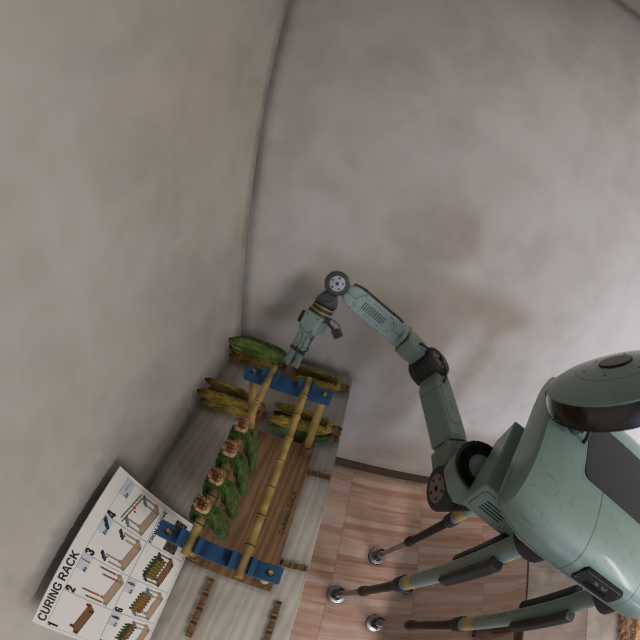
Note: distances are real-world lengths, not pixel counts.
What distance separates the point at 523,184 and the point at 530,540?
0.882 meters

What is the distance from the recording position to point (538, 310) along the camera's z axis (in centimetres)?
86.6

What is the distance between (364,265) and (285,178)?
0.376 m

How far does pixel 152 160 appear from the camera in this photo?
0.410m

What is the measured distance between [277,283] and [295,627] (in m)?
1.536

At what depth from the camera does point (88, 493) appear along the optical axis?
1.334ft

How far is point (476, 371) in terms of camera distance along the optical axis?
1065 mm

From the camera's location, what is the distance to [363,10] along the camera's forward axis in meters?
0.497

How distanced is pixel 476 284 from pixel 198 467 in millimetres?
1049

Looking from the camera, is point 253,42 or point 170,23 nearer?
point 170,23

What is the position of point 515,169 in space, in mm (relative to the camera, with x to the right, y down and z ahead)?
(573, -441, 657)

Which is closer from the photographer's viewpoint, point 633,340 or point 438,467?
point 438,467

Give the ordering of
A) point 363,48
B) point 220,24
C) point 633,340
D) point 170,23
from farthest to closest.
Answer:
point 633,340 → point 363,48 → point 220,24 → point 170,23

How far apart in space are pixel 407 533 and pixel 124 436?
4.964 ft

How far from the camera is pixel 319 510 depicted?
728 millimetres

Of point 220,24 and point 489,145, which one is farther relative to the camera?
point 489,145

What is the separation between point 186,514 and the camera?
628 mm

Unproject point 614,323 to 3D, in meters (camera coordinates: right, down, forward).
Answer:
(1.211, 0.014, 0.787)

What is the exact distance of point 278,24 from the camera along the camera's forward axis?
0.540 m

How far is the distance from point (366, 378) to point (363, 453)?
0.586m

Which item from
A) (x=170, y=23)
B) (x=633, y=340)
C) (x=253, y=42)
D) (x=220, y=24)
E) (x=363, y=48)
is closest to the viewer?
(x=170, y=23)

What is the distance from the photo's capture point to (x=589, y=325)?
2.721 feet

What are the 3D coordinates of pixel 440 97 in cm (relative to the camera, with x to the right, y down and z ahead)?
(33.3, -61.4, 60.8)
